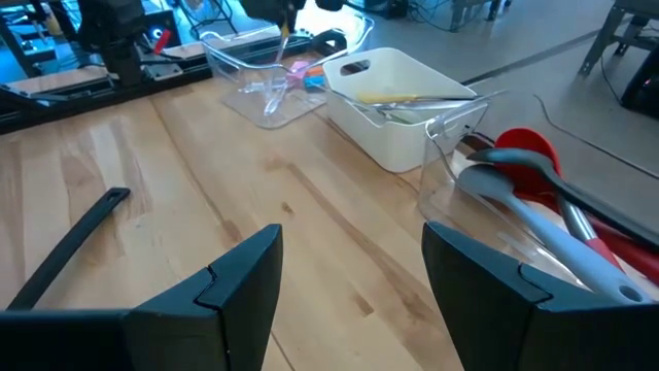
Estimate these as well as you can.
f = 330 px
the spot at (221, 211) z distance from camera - 39.0cm
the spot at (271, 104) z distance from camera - 56.2cm
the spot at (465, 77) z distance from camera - 251.7cm
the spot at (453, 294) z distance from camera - 8.8cm
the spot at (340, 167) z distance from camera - 44.8cm
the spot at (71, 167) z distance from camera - 44.4cm
